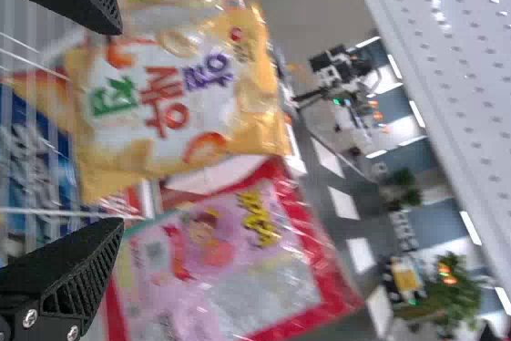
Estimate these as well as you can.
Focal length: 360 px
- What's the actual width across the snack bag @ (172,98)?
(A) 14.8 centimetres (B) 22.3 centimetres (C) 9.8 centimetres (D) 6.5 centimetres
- (B)
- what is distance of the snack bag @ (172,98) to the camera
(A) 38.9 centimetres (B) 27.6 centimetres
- (A)
